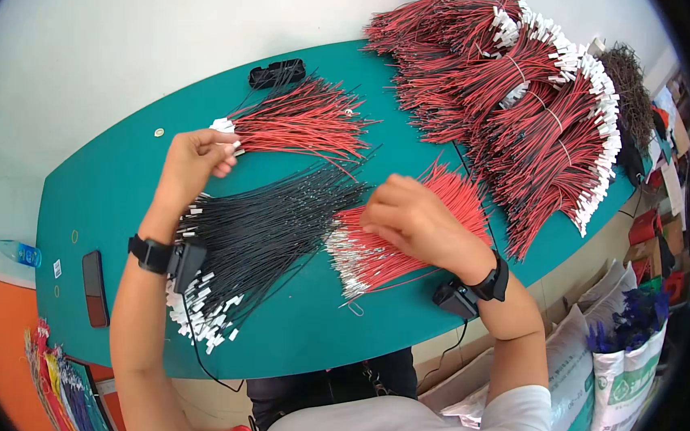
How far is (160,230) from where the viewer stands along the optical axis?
210mm

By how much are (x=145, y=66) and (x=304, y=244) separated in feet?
2.037

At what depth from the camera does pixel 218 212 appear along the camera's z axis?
0.328 metres

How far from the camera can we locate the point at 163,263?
8.70 inches

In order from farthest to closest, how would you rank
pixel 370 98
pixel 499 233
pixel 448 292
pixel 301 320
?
pixel 370 98 > pixel 499 233 > pixel 301 320 > pixel 448 292

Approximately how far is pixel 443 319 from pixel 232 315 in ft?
0.964

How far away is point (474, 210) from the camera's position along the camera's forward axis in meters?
0.343

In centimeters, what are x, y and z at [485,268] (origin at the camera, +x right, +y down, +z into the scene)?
(15.9, 6.0, 24.3)

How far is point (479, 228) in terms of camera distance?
335mm

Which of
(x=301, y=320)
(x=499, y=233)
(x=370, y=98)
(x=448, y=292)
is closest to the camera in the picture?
(x=448, y=292)

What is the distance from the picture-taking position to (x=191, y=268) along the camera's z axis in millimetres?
248

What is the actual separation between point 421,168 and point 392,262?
0.518 ft

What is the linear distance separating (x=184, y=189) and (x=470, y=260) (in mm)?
318

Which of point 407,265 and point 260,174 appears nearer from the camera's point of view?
point 407,265

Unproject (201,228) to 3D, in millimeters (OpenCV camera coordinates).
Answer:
(-204, 21, 314)

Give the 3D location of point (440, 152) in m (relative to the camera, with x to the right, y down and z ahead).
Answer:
(0.160, -0.102, 0.384)

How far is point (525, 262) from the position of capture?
33.0cm

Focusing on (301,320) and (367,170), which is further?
(367,170)

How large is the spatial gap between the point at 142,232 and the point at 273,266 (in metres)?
0.176

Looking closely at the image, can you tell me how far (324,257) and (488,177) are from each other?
0.296 m

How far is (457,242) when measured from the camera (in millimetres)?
237

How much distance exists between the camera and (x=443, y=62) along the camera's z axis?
36.3cm

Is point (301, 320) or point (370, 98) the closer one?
point (301, 320)
